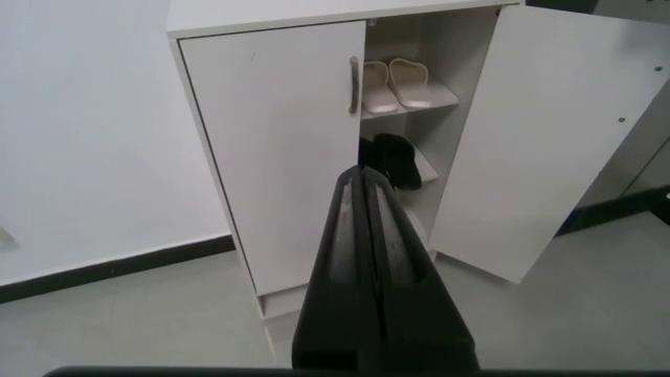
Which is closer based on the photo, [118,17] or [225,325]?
[118,17]

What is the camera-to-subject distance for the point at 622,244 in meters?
1.107

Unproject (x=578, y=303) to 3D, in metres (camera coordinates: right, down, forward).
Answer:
(0.706, 0.316, 0.973)

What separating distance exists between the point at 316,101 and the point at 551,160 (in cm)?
43.2

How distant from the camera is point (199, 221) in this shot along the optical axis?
37.21 inches

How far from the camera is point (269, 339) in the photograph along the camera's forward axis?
876 mm

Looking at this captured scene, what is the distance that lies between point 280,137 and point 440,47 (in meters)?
0.407

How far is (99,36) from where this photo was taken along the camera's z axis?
1.913 ft

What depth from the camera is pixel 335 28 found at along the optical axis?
0.428m

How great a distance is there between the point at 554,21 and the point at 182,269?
1024 mm

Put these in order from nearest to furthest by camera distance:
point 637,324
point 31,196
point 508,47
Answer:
1. point 508,47
2. point 31,196
3. point 637,324

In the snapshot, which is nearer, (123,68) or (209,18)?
(209,18)

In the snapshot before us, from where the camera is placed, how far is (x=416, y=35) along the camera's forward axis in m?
0.757

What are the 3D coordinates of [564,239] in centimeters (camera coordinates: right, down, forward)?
(75.8, 15.1, 110.8)

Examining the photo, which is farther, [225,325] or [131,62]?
[225,325]

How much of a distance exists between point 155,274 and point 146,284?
3.4 centimetres

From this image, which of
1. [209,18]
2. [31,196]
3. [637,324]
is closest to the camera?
[209,18]

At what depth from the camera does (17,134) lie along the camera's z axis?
0.653 metres

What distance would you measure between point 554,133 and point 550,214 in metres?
0.180

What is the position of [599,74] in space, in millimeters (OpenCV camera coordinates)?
(386, -171, 491)

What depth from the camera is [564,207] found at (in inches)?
25.36

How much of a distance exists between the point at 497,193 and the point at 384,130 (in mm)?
334

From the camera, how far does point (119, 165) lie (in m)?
0.759
